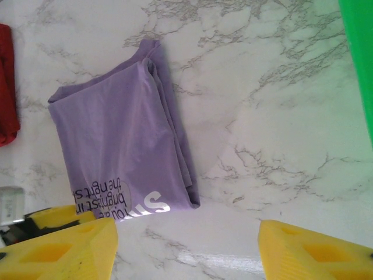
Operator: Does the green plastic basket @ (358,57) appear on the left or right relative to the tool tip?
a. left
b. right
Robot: b.
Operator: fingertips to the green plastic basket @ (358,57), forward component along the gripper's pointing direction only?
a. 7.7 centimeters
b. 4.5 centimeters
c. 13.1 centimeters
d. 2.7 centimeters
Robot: a.
